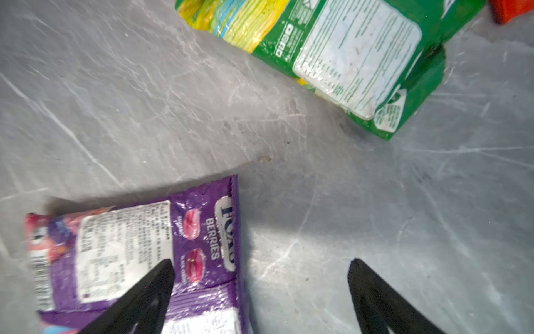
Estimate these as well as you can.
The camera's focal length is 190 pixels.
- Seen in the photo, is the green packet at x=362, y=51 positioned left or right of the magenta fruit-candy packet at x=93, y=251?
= right
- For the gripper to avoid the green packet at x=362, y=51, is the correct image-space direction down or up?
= down
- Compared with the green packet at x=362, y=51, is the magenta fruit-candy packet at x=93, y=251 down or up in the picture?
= down
